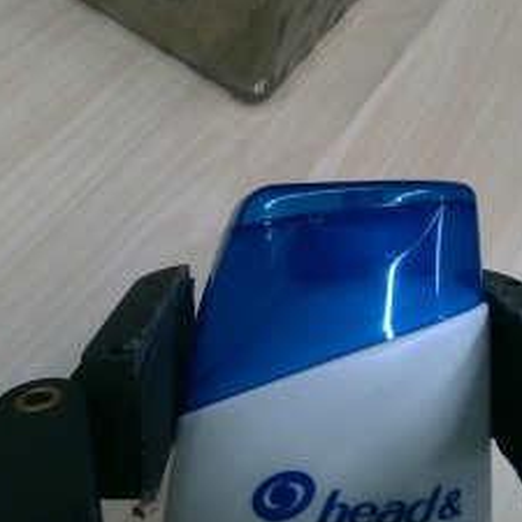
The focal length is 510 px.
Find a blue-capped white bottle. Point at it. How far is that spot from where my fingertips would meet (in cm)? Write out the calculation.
Where the fingertips would meet: pixel (323, 302), depth ≈ 11.4 cm
Blue-capped white bottle: pixel (330, 458), depth ≈ 7.7 cm
Forward = object depth - fingertip depth = 7.7 - 11.4 = -3.7 cm
Right of the fingertips ≈ -0.2 cm
Down from the fingertips ≈ 2.2 cm
Distance = √(forward² + right² + down²) = √((-3.7)² + (-0.2)² + 2.2²) = 4.3 cm
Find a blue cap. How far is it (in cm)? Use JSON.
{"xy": [346, 267], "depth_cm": 8.1}
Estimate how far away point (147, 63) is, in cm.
20.5
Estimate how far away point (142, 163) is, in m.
0.19
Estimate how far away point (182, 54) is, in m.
0.20
